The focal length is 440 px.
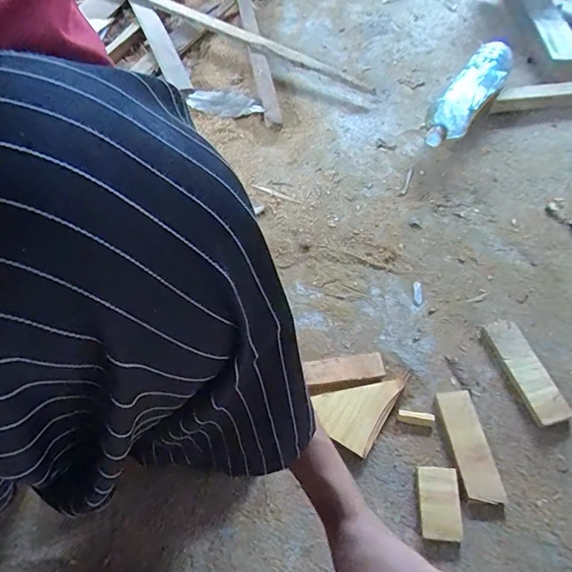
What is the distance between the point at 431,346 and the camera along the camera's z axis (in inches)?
22.95

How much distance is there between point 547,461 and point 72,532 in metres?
0.532

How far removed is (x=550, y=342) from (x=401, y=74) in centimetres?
68.4

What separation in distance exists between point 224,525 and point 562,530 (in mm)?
358

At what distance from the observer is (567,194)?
758 mm

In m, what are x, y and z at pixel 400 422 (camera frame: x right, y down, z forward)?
(0.137, 0.164, 0.526)

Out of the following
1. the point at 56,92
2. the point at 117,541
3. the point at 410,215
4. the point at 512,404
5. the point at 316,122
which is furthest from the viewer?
the point at 316,122

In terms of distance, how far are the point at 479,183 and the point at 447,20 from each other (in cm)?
67.5

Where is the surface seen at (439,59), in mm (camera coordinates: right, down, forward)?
(351, -517, 1002)

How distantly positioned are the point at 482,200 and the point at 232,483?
592 millimetres

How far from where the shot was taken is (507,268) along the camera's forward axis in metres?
0.657

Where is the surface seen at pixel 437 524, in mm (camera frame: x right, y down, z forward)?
(157, 249, 456)

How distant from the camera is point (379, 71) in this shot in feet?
3.419

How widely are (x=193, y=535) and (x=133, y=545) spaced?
6.3 cm

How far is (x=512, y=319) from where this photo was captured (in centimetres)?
60.1

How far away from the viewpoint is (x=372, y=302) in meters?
0.625

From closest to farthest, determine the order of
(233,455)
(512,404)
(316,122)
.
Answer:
(233,455), (512,404), (316,122)

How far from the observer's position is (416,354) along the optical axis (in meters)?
0.577

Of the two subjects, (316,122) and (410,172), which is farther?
(316,122)

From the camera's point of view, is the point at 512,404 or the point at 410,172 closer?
the point at 512,404

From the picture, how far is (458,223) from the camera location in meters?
0.716

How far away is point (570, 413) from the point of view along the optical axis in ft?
1.692
